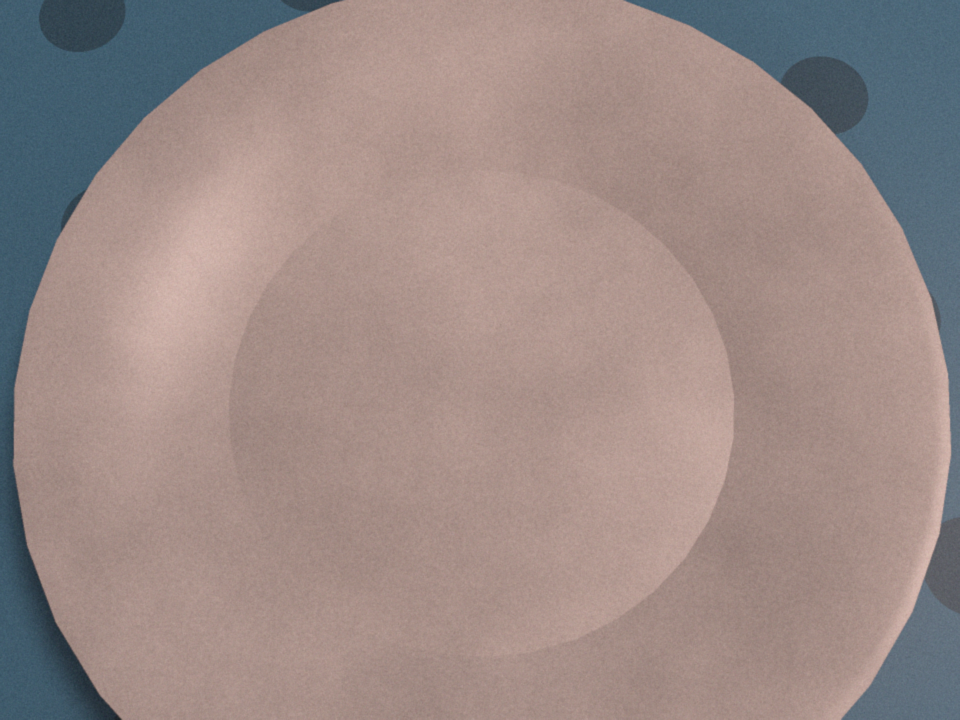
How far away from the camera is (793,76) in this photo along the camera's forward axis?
290 millimetres

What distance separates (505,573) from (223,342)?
7.5cm

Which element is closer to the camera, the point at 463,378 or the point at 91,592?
the point at 91,592

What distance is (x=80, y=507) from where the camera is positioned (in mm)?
246

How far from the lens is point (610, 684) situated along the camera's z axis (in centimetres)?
24.1

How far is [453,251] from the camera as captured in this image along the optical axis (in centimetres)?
27.3

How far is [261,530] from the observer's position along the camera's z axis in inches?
10.03

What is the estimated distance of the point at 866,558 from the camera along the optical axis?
242 mm

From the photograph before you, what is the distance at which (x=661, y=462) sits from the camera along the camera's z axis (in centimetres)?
25.8

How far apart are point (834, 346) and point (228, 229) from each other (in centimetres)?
12.7

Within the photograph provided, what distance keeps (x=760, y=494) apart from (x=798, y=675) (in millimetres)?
36

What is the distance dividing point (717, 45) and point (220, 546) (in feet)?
0.480

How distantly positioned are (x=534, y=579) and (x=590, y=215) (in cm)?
7.9

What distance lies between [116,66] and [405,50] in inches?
2.68

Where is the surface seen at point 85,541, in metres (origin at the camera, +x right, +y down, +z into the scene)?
(-0.075, 0.034, 0.244)

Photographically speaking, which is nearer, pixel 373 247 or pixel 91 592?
pixel 91 592

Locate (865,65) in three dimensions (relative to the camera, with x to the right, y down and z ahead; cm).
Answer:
(8.7, -6.7, 29.1)

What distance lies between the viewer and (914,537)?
241mm

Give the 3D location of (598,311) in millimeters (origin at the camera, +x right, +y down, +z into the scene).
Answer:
(25, -10, 269)

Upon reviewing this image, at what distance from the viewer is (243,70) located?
273mm
